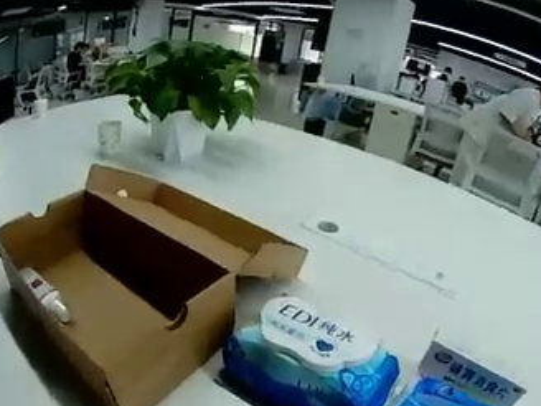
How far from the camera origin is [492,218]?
2.607 feet

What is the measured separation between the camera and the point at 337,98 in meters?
4.437

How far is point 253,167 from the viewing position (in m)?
0.850

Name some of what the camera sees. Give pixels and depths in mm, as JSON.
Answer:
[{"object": "small white carton", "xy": [477, 377], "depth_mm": 264}, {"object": "white-lidded blue wipe pack", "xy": [312, 357], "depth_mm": 253}, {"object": "open box", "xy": [134, 287], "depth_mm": 404}]

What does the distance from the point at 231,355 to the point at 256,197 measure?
43.0 cm

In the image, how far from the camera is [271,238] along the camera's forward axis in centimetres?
47.8

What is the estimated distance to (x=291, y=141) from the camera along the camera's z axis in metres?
1.124

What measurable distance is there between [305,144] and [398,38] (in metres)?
5.212

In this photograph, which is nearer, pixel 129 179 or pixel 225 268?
pixel 225 268

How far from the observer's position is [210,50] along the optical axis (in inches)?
29.27

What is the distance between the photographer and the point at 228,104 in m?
0.810

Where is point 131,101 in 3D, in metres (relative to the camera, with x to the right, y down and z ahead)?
(-0.382, -0.290, 0.881)

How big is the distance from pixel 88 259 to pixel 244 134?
0.780 m

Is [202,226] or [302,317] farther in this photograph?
[202,226]

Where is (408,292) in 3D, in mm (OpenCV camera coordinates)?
(197, 126, 460)

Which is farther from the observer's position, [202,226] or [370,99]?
[370,99]

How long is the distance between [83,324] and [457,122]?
130.63 inches

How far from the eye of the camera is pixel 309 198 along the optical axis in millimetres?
715
